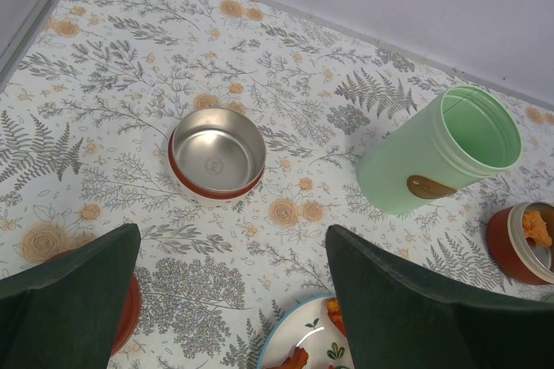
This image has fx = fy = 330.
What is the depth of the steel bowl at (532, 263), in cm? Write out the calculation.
True size ≈ 11.0 cm
Edges: (524, 203), (524, 282)
Apparent size = 282 - 203 = 79 px
Distance = focal length · true size / apparent size = 330 · 11.0 / 79 = 45.9 cm
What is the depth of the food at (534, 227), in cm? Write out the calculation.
True size ≈ 5.5 cm
Edges: (529, 211), (541, 246)
Apparent size = √((541 - 529)² + (246 - 211)²) = 37 px
Distance = focal length · true size / apparent size = 330 · 5.5 / 37 = 49.1 cm
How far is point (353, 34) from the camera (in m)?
0.60
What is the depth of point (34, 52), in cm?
43.0
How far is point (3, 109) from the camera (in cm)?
39.3
